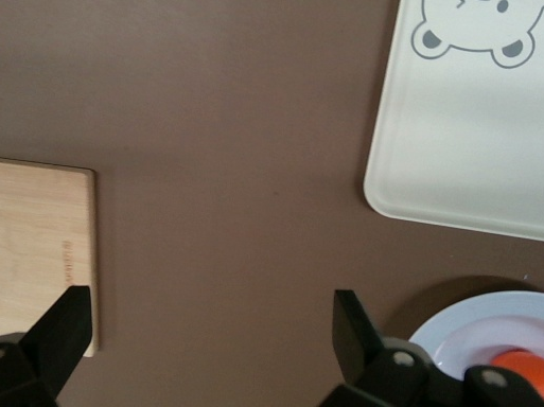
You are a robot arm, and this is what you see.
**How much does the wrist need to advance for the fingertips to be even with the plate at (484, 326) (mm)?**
247

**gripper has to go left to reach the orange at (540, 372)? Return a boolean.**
false

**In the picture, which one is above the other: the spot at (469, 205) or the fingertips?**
the spot at (469, 205)

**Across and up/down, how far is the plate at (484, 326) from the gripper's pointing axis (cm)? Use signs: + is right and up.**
(26.4, -13.6)

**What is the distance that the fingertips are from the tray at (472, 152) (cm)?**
32.7

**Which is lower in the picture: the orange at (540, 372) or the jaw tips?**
the orange at (540, 372)

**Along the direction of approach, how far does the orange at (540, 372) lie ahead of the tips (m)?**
0.222

